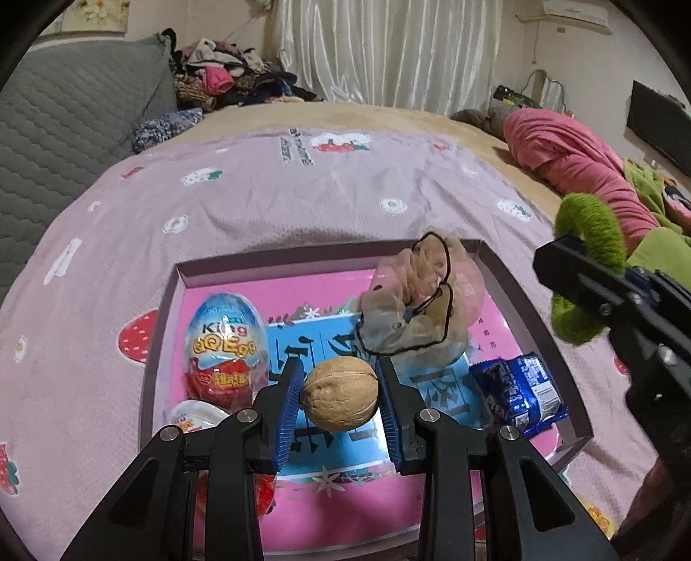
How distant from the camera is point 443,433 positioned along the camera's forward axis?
2.69 inches

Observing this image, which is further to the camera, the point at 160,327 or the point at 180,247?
the point at 180,247

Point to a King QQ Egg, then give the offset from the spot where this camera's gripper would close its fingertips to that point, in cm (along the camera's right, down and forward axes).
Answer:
(223, 345), offset (-6.4, -0.8, 0.4)

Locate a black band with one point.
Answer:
[419,302]

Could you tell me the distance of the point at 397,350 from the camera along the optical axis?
0.17 metres

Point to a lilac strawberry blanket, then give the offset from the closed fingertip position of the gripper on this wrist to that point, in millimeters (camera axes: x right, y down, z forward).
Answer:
(302, 186), offset (-52, -186, 212)

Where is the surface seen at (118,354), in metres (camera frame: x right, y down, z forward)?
(-0.191, 0.050, 0.166)

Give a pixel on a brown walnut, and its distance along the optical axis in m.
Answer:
(340, 399), 0.096 m

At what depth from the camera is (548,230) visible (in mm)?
350

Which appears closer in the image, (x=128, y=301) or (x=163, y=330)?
(x=163, y=330)

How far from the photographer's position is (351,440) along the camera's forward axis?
0.15 m

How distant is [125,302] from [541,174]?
3.174 ft

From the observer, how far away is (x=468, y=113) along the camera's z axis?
3.818ft

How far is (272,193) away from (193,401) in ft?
0.92

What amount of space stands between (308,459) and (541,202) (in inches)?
25.40

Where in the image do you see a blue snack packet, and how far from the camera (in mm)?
(518,393), 145 mm

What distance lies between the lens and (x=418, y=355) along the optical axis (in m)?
0.17

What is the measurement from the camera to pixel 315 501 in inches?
4.82

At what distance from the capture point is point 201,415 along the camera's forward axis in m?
0.11

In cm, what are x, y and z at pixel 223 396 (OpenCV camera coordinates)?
(-6.7, 5.7, 13.4)

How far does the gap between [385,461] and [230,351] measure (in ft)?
0.37

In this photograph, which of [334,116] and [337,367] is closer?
[337,367]
